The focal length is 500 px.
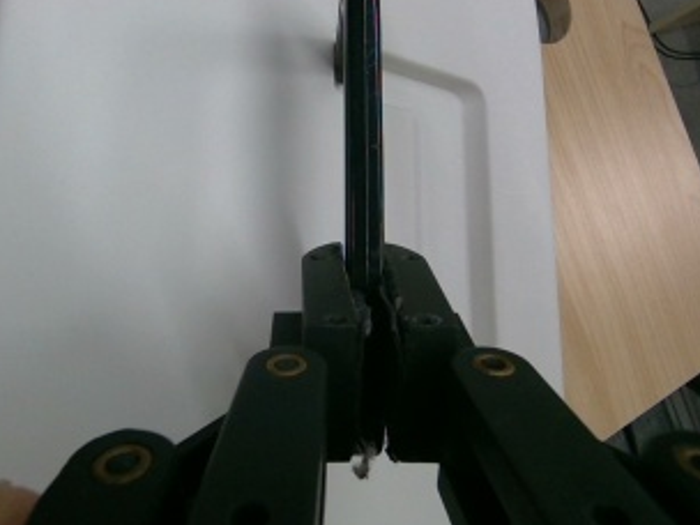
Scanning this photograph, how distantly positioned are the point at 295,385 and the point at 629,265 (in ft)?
1.001

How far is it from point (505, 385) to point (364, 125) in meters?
0.067

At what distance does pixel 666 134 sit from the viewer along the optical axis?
0.342 m

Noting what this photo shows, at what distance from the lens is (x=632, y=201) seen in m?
0.322

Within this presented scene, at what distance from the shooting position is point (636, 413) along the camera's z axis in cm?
30.5

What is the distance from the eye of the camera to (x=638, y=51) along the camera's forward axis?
1.119 feet

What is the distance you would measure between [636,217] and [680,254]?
42 mm

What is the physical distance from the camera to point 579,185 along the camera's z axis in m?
0.307

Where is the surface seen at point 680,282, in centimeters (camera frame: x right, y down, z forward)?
(21.0, 1.2, 33.1)

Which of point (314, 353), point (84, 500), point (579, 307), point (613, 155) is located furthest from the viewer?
point (613, 155)

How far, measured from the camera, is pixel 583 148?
31.1 centimetres

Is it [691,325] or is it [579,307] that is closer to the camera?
[579,307]

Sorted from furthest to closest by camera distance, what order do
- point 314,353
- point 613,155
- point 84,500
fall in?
1. point 613,155
2. point 314,353
3. point 84,500

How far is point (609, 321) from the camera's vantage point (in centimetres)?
30.4

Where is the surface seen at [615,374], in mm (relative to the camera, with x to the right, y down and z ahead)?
(155, 65, 302)

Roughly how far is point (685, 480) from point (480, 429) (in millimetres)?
22

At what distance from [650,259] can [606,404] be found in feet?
0.316

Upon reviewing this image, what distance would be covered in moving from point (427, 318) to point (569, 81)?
0.287 metres

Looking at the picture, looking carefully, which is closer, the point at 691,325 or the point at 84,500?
the point at 84,500

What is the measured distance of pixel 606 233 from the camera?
31.1 centimetres

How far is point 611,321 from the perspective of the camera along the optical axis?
305mm

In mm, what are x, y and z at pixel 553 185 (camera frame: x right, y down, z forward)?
(118, -45, 299)

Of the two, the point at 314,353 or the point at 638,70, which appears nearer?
the point at 314,353
